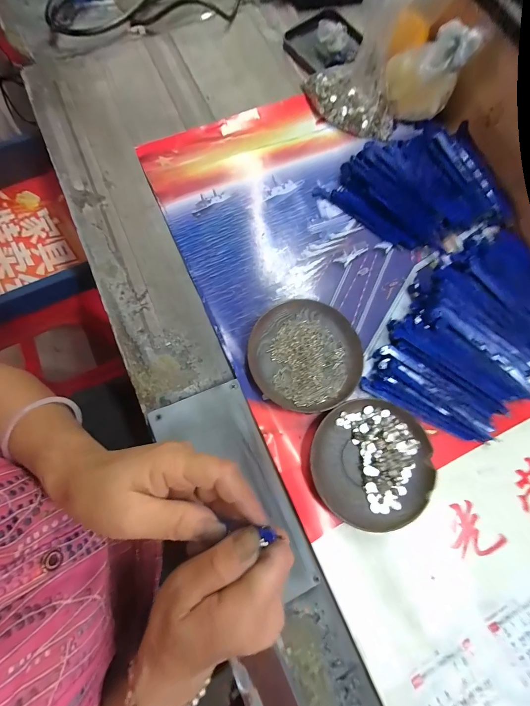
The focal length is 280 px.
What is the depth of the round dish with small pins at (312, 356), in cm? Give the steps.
Edges: (247, 356), (363, 356)
Actual span ≈ 12.3 cm
Apparent span = 363 − 247 = 116 px
Distance = focal length × actual span / apparent span = 280 × 12.3 / 116 = 29.7 cm
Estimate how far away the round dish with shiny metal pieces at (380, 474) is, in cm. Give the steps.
Edges: (372, 398), (372, 532)
Actual span ≈ 12.9 cm
Apparent span = 532 − 398 = 134 px
Distance = focal length × actual span / apparent span = 280 × 12.9 / 134 = 27.0 cm
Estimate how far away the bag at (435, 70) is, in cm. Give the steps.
Edges: (458, 19), (396, 119)
Actual span ≈ 13.7 cm
Apparent span = √((458 − 396)² + (119 − 19)²) = 118 px
Distance = focal length × actual span / apparent span = 280 × 13.7 / 118 = 32.5 cm
